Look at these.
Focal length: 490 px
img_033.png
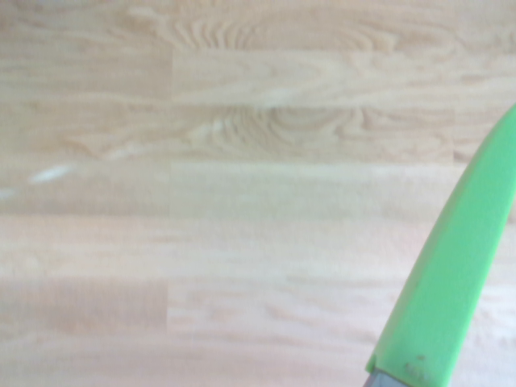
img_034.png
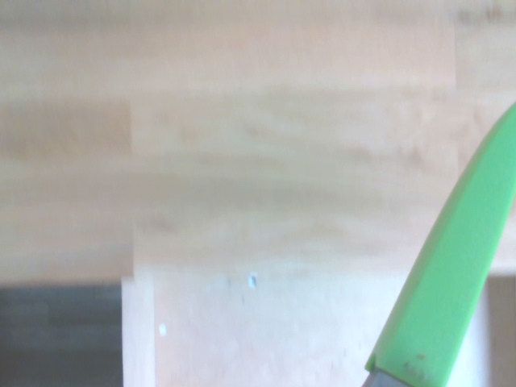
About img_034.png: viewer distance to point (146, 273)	37 cm
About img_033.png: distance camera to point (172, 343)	43 cm
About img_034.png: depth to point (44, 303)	121 cm
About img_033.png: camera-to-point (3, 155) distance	43 cm
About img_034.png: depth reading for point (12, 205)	37 cm
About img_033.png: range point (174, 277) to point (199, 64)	19 cm
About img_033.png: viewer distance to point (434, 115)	43 cm
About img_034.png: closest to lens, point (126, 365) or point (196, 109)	point (196, 109)
